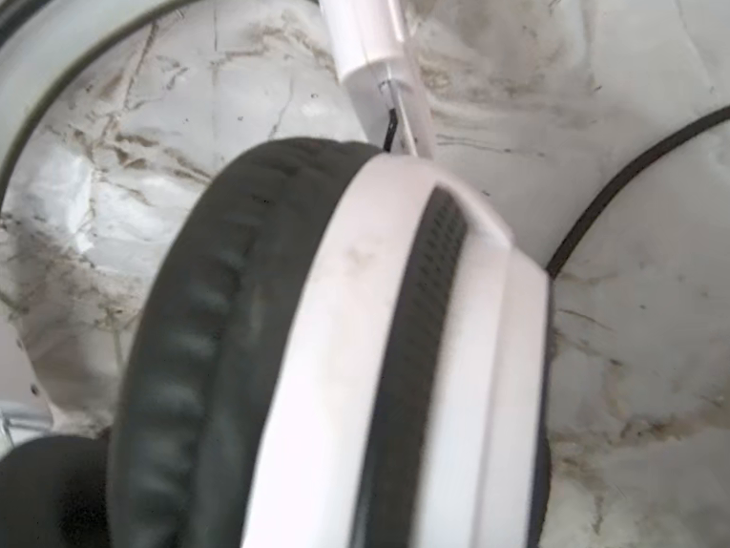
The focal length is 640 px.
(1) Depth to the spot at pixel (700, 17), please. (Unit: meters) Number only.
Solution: 0.241
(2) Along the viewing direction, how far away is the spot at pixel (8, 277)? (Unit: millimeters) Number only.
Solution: 232
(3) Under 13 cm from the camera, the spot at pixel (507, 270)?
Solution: Yes.
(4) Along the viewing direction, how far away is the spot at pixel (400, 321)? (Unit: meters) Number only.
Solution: 0.074
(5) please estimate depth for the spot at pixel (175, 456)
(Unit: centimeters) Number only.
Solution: 7.1
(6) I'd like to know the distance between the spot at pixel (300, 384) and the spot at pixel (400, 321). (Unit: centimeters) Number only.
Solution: 1.3
